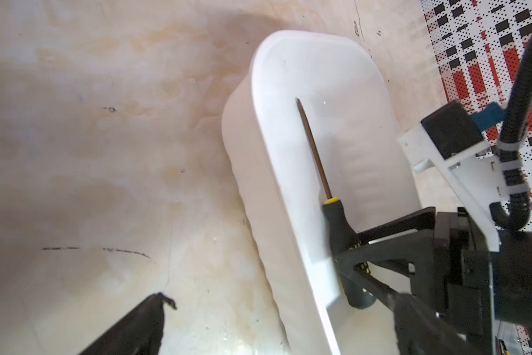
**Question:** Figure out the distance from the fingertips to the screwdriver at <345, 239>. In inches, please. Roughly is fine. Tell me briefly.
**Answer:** From the end effector fingertips to the screwdriver at <345, 239> it is 6in.

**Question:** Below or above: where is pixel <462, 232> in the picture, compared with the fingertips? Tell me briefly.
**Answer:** In the picture, pixel <462, 232> is above the fingertips.

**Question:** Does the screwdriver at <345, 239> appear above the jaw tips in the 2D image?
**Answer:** Yes.

